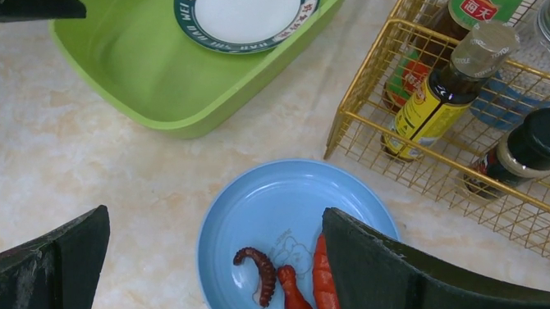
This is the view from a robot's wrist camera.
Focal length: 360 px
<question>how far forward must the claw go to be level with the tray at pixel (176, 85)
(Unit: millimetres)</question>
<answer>302 mm</answer>
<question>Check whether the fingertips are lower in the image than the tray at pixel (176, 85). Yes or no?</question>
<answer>yes</answer>
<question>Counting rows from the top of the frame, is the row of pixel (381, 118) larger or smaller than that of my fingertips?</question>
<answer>smaller</answer>
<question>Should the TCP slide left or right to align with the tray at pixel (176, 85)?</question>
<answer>left</answer>
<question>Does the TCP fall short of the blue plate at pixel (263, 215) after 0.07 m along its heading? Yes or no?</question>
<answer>yes</answer>
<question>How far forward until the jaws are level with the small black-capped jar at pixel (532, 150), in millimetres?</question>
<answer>88 mm</answer>
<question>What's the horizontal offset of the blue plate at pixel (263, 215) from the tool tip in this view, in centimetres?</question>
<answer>4.7 cm right</answer>
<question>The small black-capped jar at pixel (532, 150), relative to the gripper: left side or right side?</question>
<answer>right</answer>
